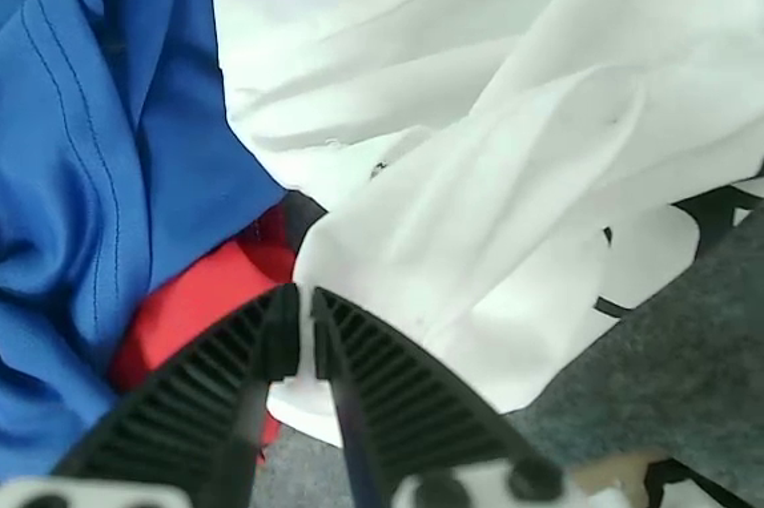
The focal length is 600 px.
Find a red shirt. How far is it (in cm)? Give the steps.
Position in the image: (185, 306)
Opposite edges: (112, 362), (285, 241)
Span in pixels = √((285 − 112)² + (362 − 241)²) = 211 px
True span ≈ 7.0 cm
Depth = focal length × true span / span in pixels = 600 × 7.0 / 211 = 19.9 cm
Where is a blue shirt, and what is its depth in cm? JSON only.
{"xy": [45, 146], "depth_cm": 18.2}
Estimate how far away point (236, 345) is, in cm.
10.9
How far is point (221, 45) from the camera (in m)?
0.19
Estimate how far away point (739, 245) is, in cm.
19.9
